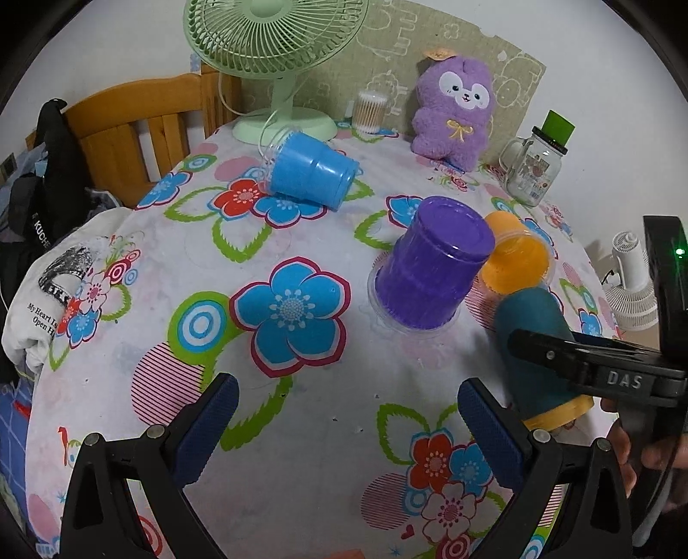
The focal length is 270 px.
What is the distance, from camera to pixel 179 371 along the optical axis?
0.145 meters

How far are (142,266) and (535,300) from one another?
32.7cm

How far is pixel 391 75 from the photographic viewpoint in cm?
34.6

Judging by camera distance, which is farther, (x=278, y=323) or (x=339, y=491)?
(x=278, y=323)

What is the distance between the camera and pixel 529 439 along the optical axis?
0.201 ft

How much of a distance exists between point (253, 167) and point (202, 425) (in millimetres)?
304

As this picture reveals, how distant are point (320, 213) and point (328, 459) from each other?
0.213 meters

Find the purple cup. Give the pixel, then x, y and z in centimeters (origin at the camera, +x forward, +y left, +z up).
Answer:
(429, 266), at (14.7, -4.8, 1.9)

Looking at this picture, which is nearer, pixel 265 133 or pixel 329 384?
pixel 329 384

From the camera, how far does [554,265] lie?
182mm

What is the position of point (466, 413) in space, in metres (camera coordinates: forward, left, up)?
(0.099, -0.052, -0.049)

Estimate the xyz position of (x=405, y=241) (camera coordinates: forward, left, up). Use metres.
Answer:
(0.160, -0.037, 0.036)

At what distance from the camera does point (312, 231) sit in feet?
0.768

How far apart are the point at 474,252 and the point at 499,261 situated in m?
0.152

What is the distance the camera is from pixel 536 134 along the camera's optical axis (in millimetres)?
286

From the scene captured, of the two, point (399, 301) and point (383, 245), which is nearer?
point (399, 301)

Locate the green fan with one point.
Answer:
(275, 64)

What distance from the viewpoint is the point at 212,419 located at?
8.3cm

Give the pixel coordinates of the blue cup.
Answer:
[309, 171]

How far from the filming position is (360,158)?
33.7 centimetres
